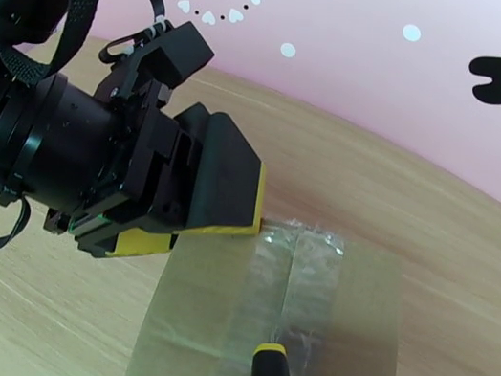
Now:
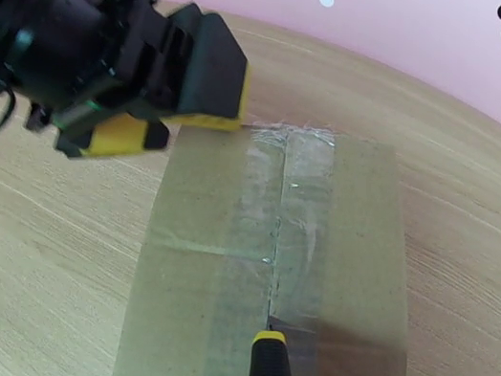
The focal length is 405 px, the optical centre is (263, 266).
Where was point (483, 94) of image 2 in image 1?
[448, 151]
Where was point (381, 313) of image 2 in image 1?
out of view
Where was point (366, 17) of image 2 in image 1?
[329, 70]
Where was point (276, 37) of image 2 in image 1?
[234, 90]
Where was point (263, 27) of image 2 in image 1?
[221, 78]
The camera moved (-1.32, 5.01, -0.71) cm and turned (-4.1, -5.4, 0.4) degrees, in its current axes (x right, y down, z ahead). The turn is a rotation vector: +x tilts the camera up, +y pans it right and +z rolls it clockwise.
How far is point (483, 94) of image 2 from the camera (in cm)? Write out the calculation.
In image 1: (448, 151)
Lens distortion: too large to triangulate
Depth ≈ 46.4 cm
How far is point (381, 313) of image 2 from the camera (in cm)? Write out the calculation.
In image 1: out of view, so can't triangulate
Depth ≈ 18.5 cm
